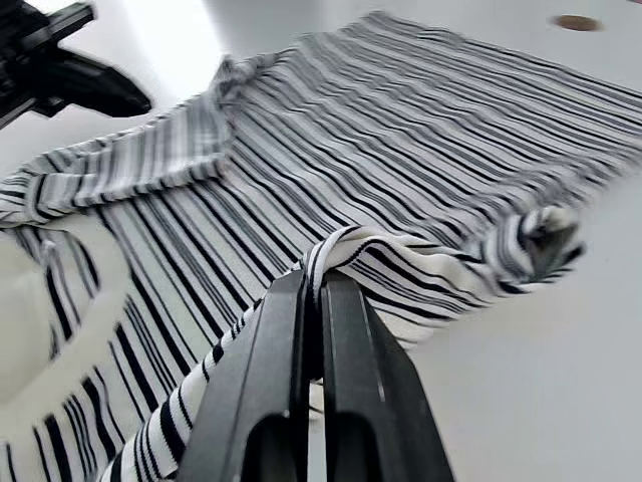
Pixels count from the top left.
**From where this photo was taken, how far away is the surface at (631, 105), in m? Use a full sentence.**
The surface at (631, 105) has a depth from the camera of 0.236 m.

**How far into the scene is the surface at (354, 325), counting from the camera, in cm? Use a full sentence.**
From the viewpoint of this photo, the surface at (354, 325) is 6.8 cm away.

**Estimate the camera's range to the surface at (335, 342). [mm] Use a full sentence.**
The depth of the surface at (335, 342) is 64 mm.

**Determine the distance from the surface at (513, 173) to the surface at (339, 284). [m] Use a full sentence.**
The vector from the surface at (513, 173) to the surface at (339, 284) has a length of 0.181 m.

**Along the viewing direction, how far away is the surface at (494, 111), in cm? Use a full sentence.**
The surface at (494, 111) appears at a camera distance of 24.8 cm.

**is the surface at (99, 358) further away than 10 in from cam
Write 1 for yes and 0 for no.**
0

